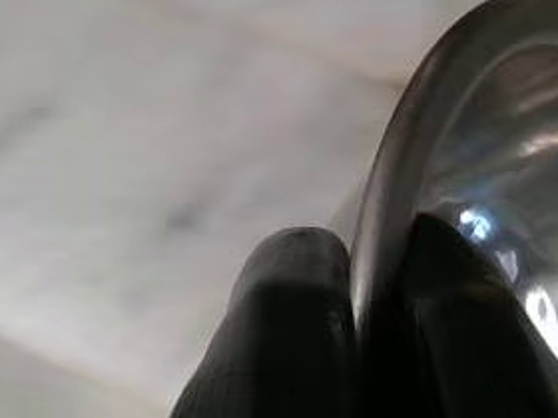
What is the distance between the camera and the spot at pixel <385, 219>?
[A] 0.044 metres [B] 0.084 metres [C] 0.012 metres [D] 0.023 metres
[B] 0.084 metres
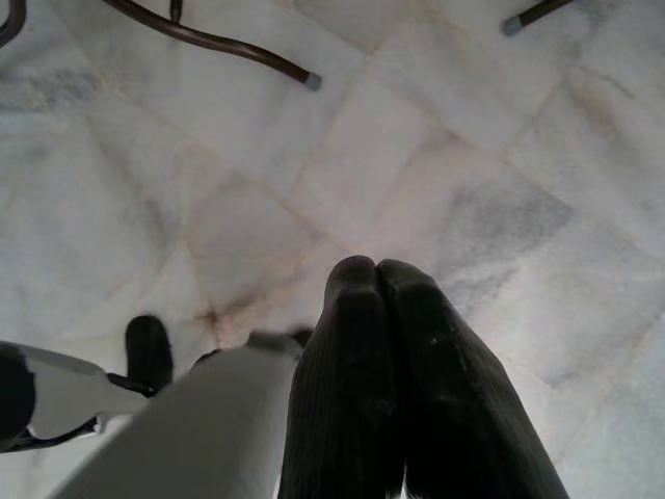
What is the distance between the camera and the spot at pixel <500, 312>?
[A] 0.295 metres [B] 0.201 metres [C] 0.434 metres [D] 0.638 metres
[D] 0.638 metres
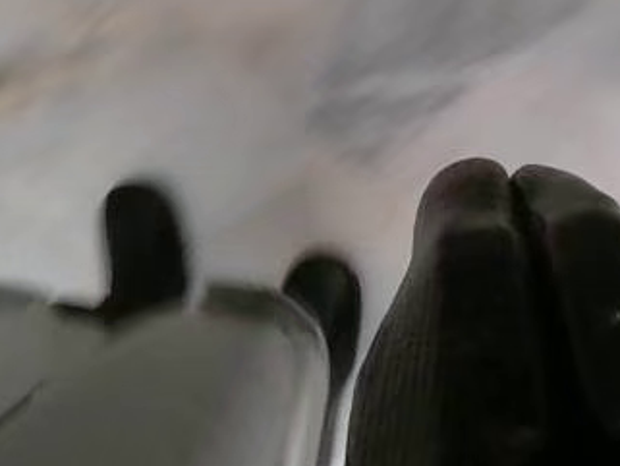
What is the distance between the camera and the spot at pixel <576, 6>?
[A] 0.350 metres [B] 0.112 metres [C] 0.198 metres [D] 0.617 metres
[D] 0.617 metres
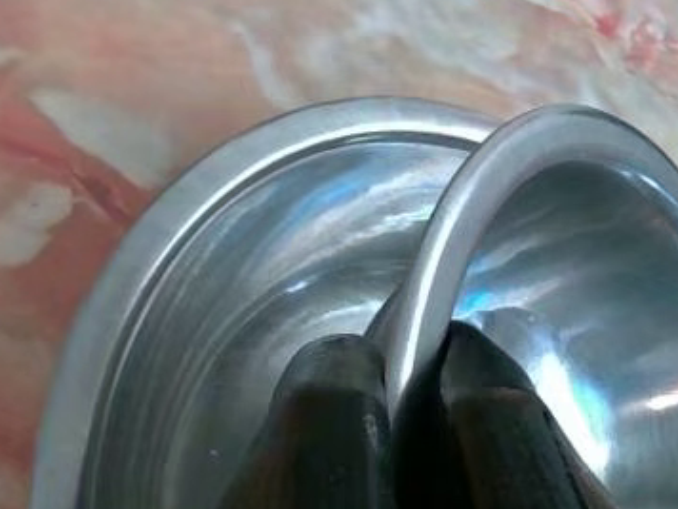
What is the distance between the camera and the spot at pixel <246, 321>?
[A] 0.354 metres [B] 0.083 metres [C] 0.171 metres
[C] 0.171 metres
